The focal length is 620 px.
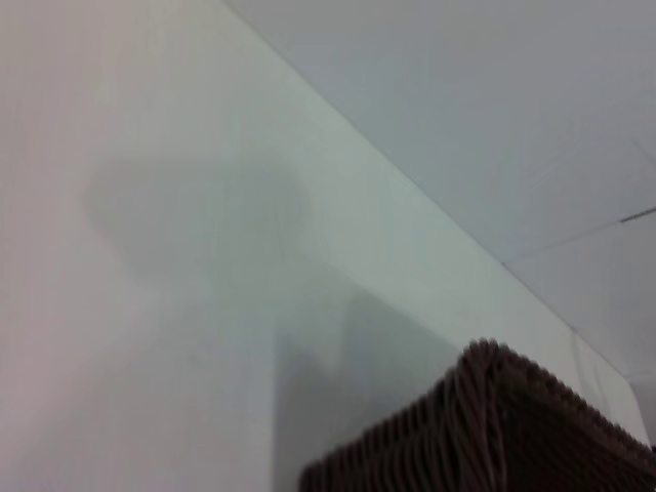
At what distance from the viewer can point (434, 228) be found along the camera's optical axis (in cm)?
49.5

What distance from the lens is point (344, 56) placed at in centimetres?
41.1

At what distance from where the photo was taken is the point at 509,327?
536 mm

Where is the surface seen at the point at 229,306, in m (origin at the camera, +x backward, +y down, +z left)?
(-0.286, 0.027, 0.042)

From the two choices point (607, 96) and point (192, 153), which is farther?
point (607, 96)

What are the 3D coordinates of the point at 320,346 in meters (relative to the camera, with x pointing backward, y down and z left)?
(-0.324, 0.051, 0.000)

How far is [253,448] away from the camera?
26.6 cm

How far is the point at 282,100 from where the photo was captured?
393 mm

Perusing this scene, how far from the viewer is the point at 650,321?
0.658 meters

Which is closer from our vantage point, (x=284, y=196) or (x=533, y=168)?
(x=284, y=196)

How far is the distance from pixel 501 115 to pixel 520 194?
0.292 feet

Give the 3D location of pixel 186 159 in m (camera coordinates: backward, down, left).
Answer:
(-0.303, -0.043, 0.065)

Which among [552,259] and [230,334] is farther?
[552,259]

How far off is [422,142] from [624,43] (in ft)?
0.473

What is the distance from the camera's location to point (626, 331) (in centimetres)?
67.8

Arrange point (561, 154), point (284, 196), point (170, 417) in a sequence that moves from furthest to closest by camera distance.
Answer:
point (561, 154)
point (284, 196)
point (170, 417)

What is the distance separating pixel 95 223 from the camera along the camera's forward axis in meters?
0.250

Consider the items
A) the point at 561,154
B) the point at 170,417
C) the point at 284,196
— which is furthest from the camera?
the point at 561,154

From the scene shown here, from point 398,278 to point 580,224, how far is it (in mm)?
216

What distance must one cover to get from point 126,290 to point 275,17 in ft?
0.716

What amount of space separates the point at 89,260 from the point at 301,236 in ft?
0.437

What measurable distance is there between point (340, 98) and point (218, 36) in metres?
0.105

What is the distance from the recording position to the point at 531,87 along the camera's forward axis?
427 mm
